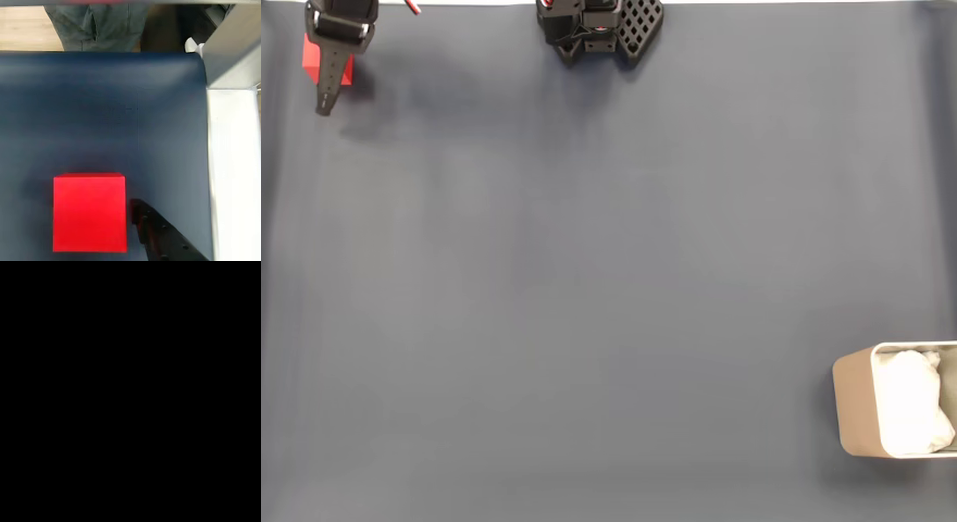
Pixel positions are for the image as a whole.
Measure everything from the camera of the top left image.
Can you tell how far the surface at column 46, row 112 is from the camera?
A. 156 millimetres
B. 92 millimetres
A.
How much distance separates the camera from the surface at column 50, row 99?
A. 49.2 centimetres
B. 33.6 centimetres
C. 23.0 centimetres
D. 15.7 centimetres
D.
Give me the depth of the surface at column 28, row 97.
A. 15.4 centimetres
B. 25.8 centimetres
A.
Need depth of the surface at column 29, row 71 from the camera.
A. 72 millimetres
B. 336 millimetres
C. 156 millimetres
C.
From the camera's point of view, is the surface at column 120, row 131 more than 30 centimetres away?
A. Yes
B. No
B.
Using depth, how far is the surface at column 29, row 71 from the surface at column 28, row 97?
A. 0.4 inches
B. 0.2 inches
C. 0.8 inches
C.
